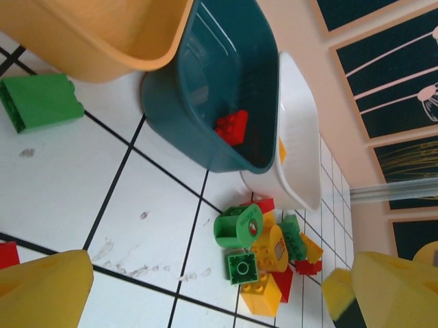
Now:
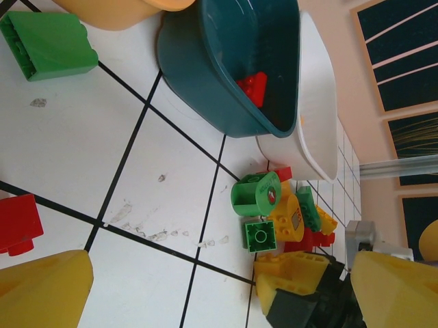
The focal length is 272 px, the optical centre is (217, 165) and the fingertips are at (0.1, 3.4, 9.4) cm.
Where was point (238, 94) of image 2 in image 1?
[214, 138]
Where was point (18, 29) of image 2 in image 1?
[10, 91]
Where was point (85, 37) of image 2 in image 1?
[73, 92]
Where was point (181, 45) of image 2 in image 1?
[161, 94]
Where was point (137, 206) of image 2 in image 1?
[118, 243]
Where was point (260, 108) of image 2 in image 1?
[239, 146]
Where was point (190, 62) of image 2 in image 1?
[170, 109]
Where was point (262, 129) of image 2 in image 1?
[240, 167]
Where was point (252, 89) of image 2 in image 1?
[233, 127]
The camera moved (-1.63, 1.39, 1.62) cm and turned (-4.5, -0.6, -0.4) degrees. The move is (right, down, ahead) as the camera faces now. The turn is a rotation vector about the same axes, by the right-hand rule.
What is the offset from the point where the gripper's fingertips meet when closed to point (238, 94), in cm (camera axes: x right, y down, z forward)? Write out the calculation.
Match in image 1: (214, 138)
Lens distortion: small
Corrected for the turn = (214, 138) rotated by (4.5, 0.6, 0.4) degrees = (217, 116)
Shift in y = 116 − 94 = 22 px
Pixels from centre = 116 − 165 = -49 px
Depth = (focal length × move down − pixels from centre × move ahead) / shift = (272 × 1.39 − (-49) × 1.62) / 22 = (378.08 − (-79.38)) / 22 = 457.46 / 22 = 20.8 cm
Right of the camera = (x − centre x) × depth / focal length = (238 − 217) × 20.8 / 272 = 1.6 cm
Down from the camera = (y − centre y) × depth / focal length = (94 − 165) × 20.8 / 272 = -5.4 cm
Offset = (right, down, depth) − fingertips = (1.6, -5.4, 20.8) − (0.1, 3.4, 9.4) = (1.5, -8.8, 11.4) cm
Is that point where the fingertips would close? no
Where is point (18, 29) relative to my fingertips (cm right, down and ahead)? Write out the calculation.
Match in image 1: (10, 91)
Lens distortion: small
Corrected for the turn = (10, 91) rotated by (4.5, 0.6, 0.4) degrees = (10, 67)
Shift in y = 67 − 29 = 38 px
Pixels from centre = 67 − 165 = -98 px
Depth = (focal length × move down − pixels from centre × move ahead) / shift = (272 × 1.39 − (-98) × 1.62) / 38 = (378.08 − (-158.76)) / 38 = 536.84 / 38 = 14.1 cm
Right of the camera ≈ -10.5 cm
Down from the camera ≈ -7.2 cm
Offset = (right, down, depth) − fingertips = (-10.5, -7.2, 14.1) − (0.1, 3.4, 9.4) = (-10.6, -10.6, 4.7) cm
Is that point where the fingertips would close? no
